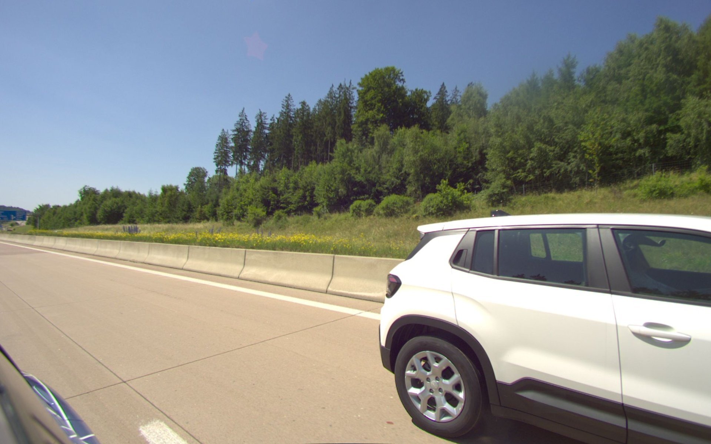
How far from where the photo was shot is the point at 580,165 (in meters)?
33.0

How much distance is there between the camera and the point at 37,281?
10372 mm

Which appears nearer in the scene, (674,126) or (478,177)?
(674,126)

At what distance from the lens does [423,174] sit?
46631 millimetres

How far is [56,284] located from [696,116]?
4109cm

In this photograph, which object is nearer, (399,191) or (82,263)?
(82,263)

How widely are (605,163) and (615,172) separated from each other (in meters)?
2.73

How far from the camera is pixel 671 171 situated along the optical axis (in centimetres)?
3022

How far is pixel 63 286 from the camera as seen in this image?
929cm

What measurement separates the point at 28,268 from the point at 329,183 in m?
39.2

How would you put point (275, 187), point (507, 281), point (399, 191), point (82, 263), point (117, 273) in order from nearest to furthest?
1. point (507, 281)
2. point (117, 273)
3. point (82, 263)
4. point (399, 191)
5. point (275, 187)

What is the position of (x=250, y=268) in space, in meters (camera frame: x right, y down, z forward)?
(-2.72, 1.27, 10.15)

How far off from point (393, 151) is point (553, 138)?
2193cm

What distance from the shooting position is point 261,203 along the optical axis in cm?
6212

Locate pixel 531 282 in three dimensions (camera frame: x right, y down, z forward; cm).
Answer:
(129, 43, 263)

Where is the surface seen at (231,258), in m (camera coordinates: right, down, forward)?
(-3.47, 1.06, 10.82)

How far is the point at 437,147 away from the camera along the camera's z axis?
44.7m

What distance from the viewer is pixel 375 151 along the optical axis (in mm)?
52148

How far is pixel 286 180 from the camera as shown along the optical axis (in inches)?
2424

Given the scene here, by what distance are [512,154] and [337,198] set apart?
22.8m

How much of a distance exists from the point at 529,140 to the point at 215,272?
36.2m

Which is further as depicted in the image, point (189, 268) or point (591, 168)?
point (591, 168)

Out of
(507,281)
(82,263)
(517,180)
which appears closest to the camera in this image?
(507,281)
